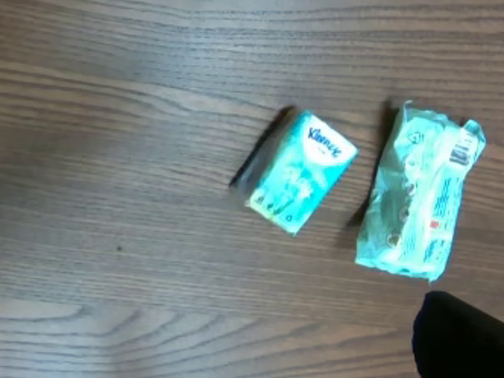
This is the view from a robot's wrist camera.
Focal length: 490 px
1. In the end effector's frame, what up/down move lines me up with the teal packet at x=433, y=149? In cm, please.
8.7 cm down
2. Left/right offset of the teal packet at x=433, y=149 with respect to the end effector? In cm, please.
17.6 cm right
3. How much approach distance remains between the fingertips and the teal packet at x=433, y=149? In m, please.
0.233 m
